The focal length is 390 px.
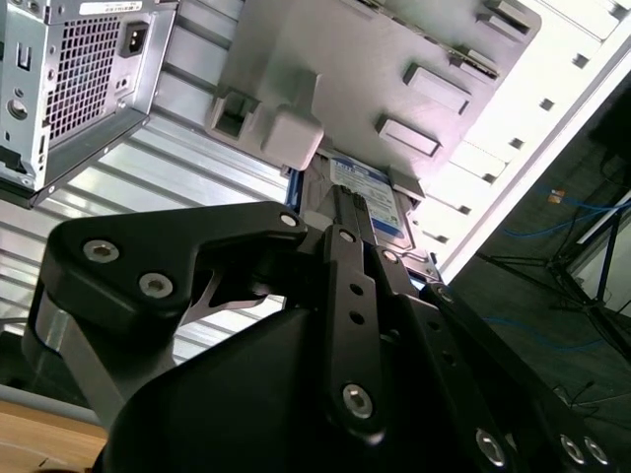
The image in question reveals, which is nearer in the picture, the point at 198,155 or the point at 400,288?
the point at 400,288

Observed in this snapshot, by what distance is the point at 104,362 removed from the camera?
0.068m

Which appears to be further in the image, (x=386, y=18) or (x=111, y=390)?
(x=386, y=18)

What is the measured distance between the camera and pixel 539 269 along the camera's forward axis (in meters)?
1.416

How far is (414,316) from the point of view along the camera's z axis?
0.095 m

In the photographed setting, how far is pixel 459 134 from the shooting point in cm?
35.2

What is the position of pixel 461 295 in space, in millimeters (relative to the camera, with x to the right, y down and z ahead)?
(569, 235, 1503)

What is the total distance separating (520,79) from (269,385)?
359mm

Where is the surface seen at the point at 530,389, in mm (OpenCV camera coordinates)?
(52, 37, 92)

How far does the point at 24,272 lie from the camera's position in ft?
1.510

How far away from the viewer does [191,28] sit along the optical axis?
0.318 metres

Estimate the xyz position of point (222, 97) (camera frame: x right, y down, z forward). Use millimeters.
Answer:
(-73, -109, 309)

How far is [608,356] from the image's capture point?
165.9 cm

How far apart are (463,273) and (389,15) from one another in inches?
50.79

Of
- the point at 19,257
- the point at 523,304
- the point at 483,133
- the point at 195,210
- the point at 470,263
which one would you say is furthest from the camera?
the point at 523,304

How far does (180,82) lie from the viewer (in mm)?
341

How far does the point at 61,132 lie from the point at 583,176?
4.702 feet

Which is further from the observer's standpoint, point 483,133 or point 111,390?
point 483,133

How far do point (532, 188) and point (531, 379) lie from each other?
135.9 cm

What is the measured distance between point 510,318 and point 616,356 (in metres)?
0.557

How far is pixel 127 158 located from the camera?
1.251 feet

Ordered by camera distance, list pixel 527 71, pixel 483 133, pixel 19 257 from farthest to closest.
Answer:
1. pixel 19 257
2. pixel 483 133
3. pixel 527 71

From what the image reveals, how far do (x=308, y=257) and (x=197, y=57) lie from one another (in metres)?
0.285
